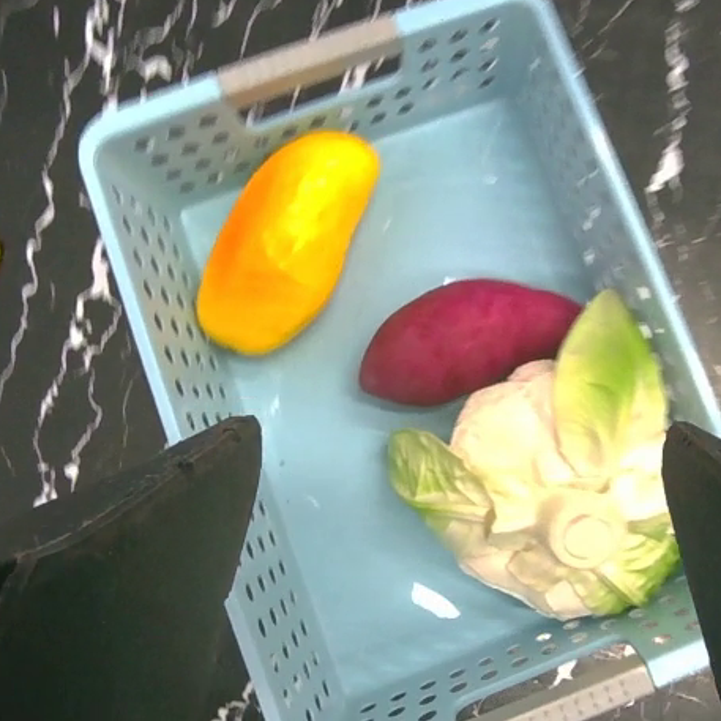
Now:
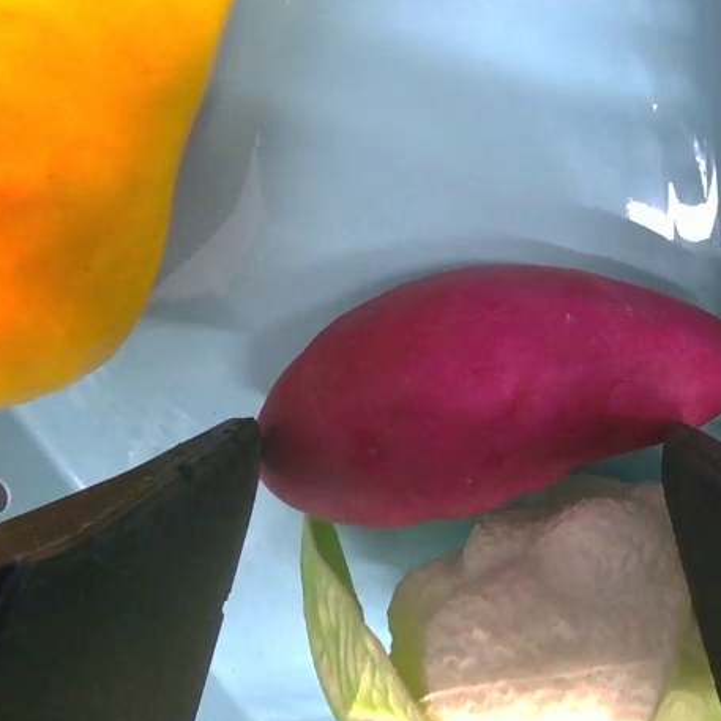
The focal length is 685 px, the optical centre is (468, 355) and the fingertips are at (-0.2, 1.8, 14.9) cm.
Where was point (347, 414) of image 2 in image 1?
[407, 346]
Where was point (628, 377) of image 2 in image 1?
[533, 320]
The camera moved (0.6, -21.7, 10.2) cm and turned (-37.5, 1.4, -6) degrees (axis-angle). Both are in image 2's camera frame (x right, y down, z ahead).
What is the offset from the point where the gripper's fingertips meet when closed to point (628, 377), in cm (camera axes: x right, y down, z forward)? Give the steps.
In image 1: (533, 320)
Lens distortion: small
Without the rotation = (533, 320) rotated by (37.5, -1.4, 6) degrees = (566, -217)
Shift in y = -217 - 377 = -594 px
Pixels from centre = -217 - 355 = -572 px
Depth = (focal length * move down - pixels from centre * move ahead) / shift = (685 * (-21.7) - (-572) * 10.2) / (-594) = (-14864.5 - (-5834.4)) / (-594) = -9030.1 / (-594) = 15.2 cm
Right of the camera = (x - centre x) * depth / focal length = (628 - 468) * 15.2 / 685 = 3.6 cm
Down from the camera = (y - centre y) * depth / focal length = (377 - 355) * 15.2 / 685 = 0.5 cm
Offset = (right, down, depth) - fingertips = (3.6, 0.5, 15.2) - (-0.2, 1.8, 14.9) = (3.8, -1.3, 0.3) cm
Between the fingers? maybe
